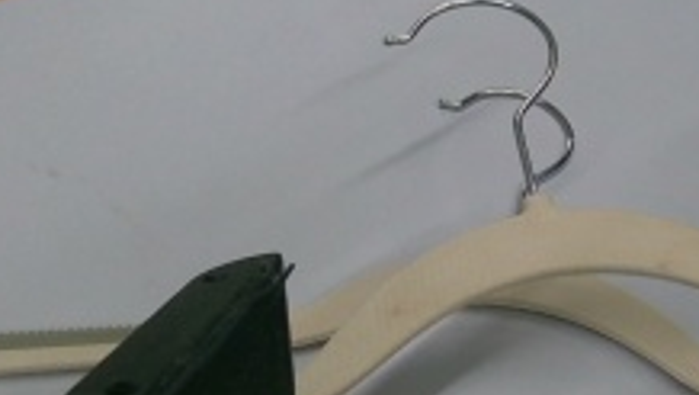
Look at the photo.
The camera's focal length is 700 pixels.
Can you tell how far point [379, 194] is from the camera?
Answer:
Estimated at 9.4 inches.
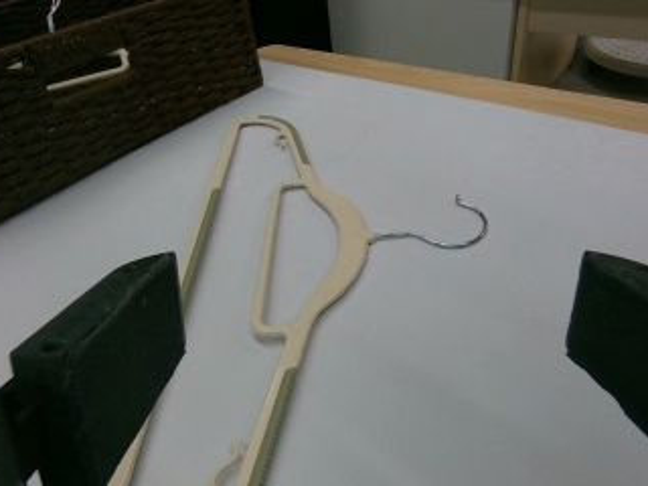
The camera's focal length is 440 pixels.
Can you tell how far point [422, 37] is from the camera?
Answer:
Estimated at 59.0 inches.
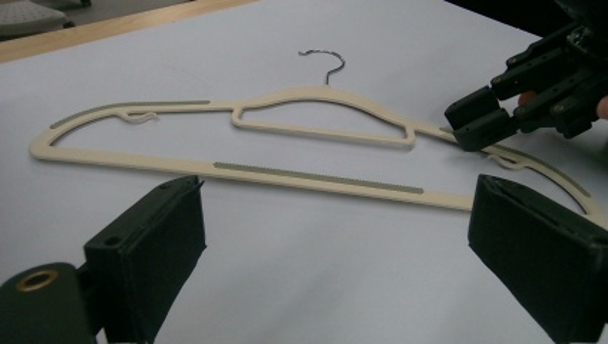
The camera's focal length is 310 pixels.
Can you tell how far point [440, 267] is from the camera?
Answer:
Estimated at 7.3 inches.
